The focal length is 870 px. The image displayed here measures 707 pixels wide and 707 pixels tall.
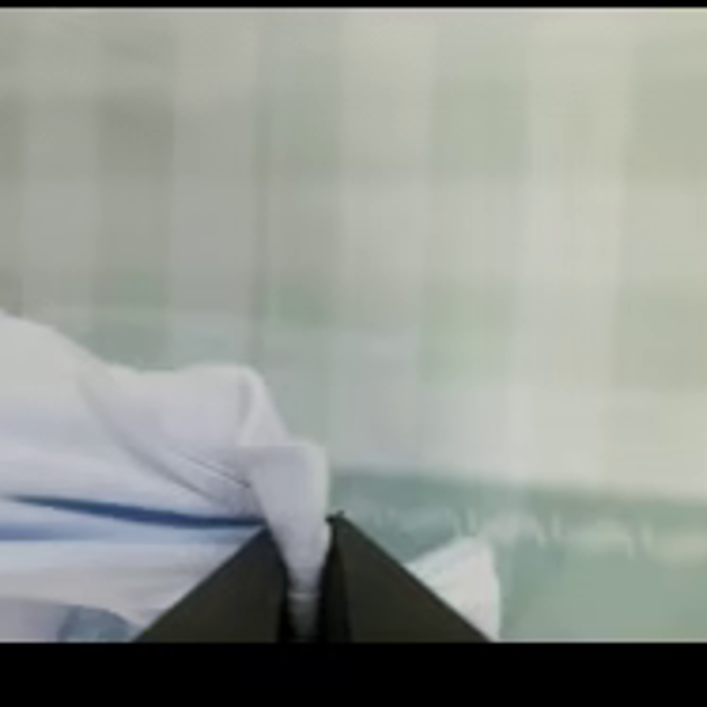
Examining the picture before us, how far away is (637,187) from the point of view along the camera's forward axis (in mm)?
357

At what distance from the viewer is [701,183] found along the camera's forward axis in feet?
1.16

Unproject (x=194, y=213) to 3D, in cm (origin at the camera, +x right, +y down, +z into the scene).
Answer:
(-7.3, -6.4, 39.5)

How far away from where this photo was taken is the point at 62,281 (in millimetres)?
409

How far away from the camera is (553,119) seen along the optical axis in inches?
14.22

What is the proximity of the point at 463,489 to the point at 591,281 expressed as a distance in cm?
10.2

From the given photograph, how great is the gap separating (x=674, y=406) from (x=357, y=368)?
0.13m

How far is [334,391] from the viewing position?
38.7 cm

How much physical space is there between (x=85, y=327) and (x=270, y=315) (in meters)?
0.09

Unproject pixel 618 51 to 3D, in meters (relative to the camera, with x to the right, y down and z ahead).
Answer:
(0.104, -0.120, 0.354)

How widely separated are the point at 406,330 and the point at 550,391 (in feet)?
0.21

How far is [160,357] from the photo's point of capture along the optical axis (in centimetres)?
40.2

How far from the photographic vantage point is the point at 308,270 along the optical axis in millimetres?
386

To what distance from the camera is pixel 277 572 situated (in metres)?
0.16

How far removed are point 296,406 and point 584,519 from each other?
0.433 feet

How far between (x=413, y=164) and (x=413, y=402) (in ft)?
0.34

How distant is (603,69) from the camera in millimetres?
356

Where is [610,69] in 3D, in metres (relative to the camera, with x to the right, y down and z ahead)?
(0.102, -0.113, 0.355)
